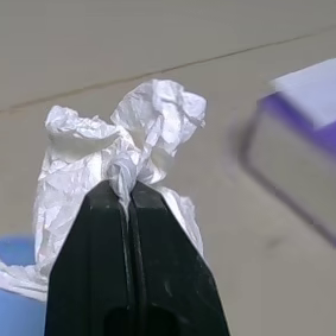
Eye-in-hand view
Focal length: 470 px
(1) What's the distance to point (332,16) from the camera position? Give it in inches. Answer in a sentence.
Solution: In camera coordinates, point (332,16) has a depth of 22.4 inches.
(2) camera to point (161,276) distance pls
Give it in inches. Answer in a sentence.
Solution: The z-distance from the camera to point (161,276) is 3.7 inches.
(3) Point (234,157) is how far from the camera? Give it in inches. Answer in a sentence.
Solution: The distance between the lens and point (234,157) is 15.1 inches.
(4) Say how much deeper point (124,48) sits than point (9,103). Give it in inches. Answer in a sentence.
Solution: How much farther point (124,48) is than point (9,103) from the camera: 3.3 inches.
(5) Along the viewing direction, how far away is point (182,59)? Give it in inches. Answer in a sentence.
Solution: Relative to the camera, point (182,59) sits at a depth of 19.4 inches.
(6) Point (321,270) is how far from the camera? Give it in inches. Answer in a sentence.
Solution: The z-distance from the camera to point (321,270) is 12.1 inches.
(7) how far between point (182,59) and point (161,276)
Give it in inches. Answer in a sentence.
Solution: The distance of point (182,59) from point (161,276) is about 16.6 inches.
